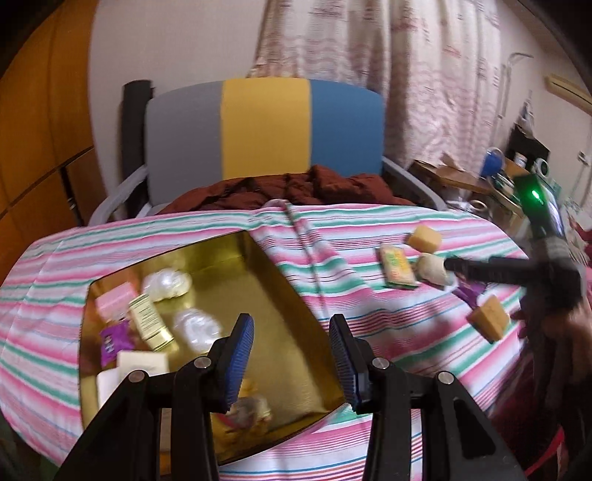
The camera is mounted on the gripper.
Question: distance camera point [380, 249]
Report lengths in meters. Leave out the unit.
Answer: 0.401

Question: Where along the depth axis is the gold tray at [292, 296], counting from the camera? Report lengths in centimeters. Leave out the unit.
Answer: 26.3

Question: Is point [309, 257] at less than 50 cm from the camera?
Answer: Yes

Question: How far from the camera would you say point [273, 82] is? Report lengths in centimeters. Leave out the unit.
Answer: 77.2

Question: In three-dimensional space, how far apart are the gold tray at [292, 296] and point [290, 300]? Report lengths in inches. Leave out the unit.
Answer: 0.4

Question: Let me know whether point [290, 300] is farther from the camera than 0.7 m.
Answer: No

